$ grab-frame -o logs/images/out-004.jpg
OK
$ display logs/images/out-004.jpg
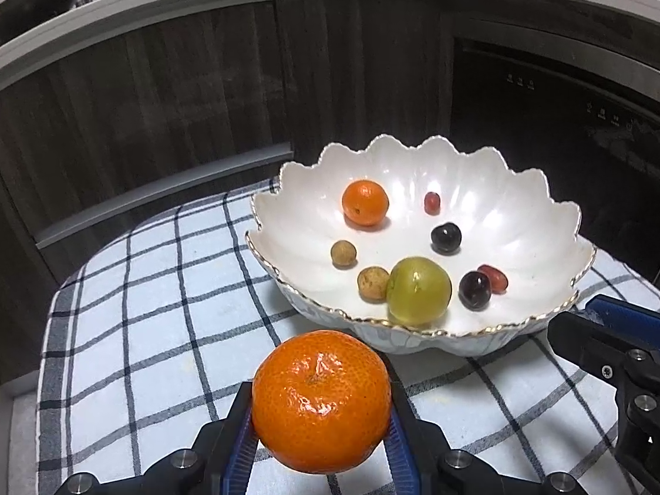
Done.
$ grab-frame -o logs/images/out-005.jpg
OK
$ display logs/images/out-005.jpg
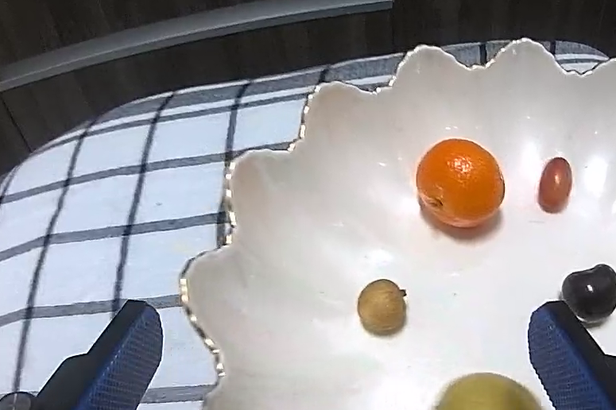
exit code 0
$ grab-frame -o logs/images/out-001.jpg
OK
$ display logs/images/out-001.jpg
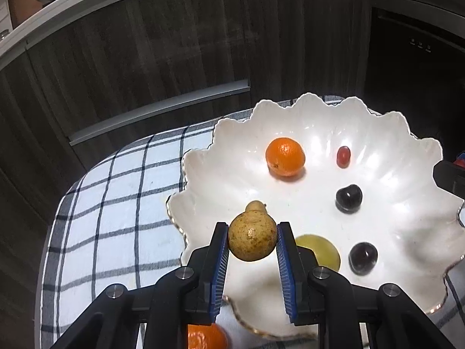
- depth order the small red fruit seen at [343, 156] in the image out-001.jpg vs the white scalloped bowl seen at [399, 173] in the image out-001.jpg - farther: the small red fruit
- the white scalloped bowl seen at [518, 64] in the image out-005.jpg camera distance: 0.269 m
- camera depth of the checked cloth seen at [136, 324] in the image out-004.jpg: 0.291 m
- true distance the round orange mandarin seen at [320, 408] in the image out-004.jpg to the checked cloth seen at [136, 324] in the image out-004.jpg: 0.257 m
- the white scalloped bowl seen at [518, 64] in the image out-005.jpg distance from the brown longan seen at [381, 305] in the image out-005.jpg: 0.161 m
